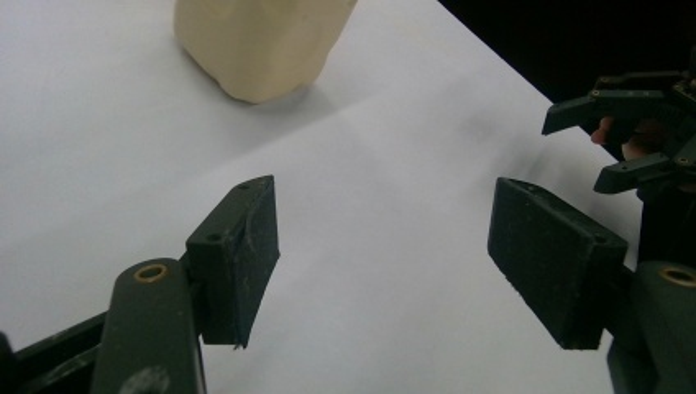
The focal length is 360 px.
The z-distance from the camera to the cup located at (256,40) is 7.4 inches.
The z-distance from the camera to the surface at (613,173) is 9.2 inches.
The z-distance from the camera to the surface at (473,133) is 13.4 inches.
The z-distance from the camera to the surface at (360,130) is 10.6 inches.
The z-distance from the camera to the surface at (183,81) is 8.7 inches.
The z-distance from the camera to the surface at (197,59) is 8.8 inches.
